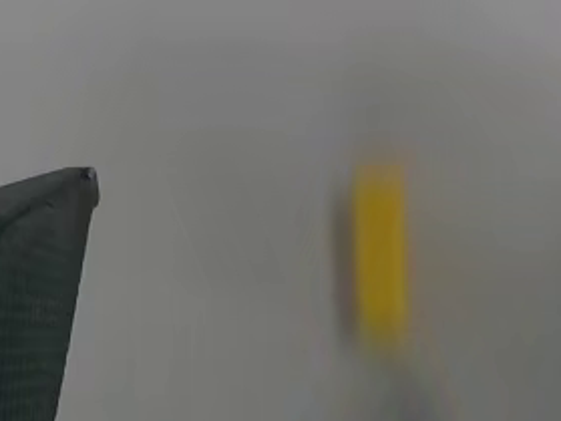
Which is nearer to us in this shot, the spot at pixel (x=360, y=409) or the spot at pixel (x=29, y=331)?

the spot at pixel (x=29, y=331)

Estimate the real-world distance between the spot at pixel (x=366, y=409) and the spot at pixel (x=360, y=409).

Straight line: 0.1 cm.

Distance, the spot at pixel (x=25, y=224) to the spot at pixel (x=354, y=248)?

My estimate is 9.0 cm.

Please report the distance between the lens and the spot at pixel (x=354, y=248).

Looks like 15.8 cm.

What's the distance to the spot at pixel (x=354, y=276) from the camera position?

Its depth is about 15.6 cm.

Given 7 cm, is the spot at pixel (x=322, y=174) nearer the camera than that? True or false?

False

Looking at this photo, would you say the spot at pixel (x=25, y=224) is nearer to the camera than the spot at pixel (x=366, y=409)? True or false?

True

For the log: distance between the spot at pixel (x=29, y=331) and the spot at pixel (x=354, y=276)?

That's roughly 8.6 cm.

